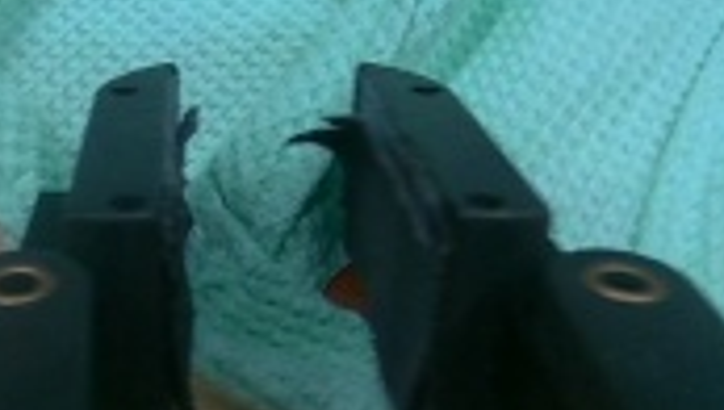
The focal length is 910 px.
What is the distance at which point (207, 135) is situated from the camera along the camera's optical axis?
0.103 meters

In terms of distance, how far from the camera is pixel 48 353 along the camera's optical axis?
63 millimetres

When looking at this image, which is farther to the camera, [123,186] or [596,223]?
[596,223]

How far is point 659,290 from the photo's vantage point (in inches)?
2.97

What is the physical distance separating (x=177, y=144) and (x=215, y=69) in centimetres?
1.9

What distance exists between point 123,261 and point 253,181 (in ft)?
0.093

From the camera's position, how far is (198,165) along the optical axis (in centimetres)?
10.1

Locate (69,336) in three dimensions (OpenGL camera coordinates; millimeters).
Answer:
(-21, -10, -64)

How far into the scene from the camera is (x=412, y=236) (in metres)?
0.081

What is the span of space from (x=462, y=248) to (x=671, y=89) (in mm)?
51

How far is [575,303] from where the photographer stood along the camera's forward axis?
72mm

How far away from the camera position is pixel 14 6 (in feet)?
0.363

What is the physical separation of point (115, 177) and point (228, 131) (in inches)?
1.03

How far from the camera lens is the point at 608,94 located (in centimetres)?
11.3

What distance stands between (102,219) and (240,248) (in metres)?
0.027

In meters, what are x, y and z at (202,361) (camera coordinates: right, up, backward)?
(-0.016, -0.016, -0.091)

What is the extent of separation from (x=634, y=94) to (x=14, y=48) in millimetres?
75

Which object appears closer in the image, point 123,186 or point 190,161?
point 123,186

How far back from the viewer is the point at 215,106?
0.105 meters

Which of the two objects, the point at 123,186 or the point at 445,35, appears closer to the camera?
the point at 123,186

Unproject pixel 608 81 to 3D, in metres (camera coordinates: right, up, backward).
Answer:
(0.028, 0.015, -0.114)
